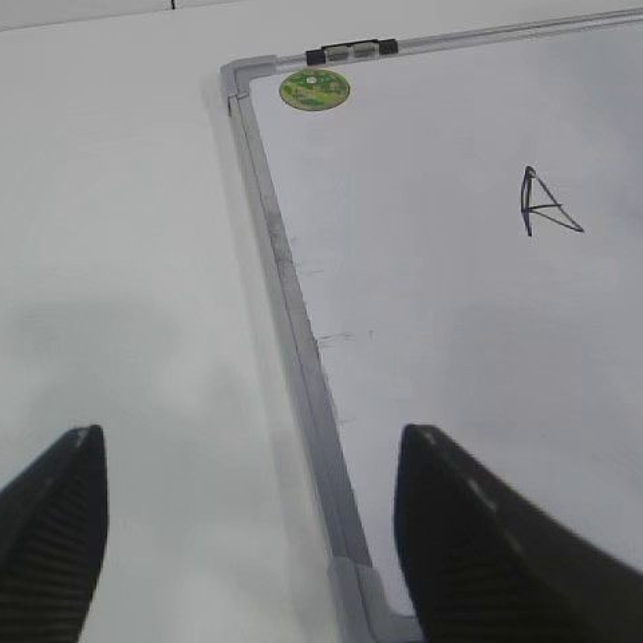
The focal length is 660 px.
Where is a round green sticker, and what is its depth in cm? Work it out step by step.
Pixel: (311, 90)
Edges: (280, 89), (350, 89)
Size in pixels = 350 - 280 = 70 px
Physical size ≈ 5.3 cm
Depth = focal length * physical size / size in pixels = 660 * 5.3 / 70 = 50.0 cm
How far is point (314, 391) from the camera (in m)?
0.350
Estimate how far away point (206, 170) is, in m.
0.472
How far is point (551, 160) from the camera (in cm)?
44.5
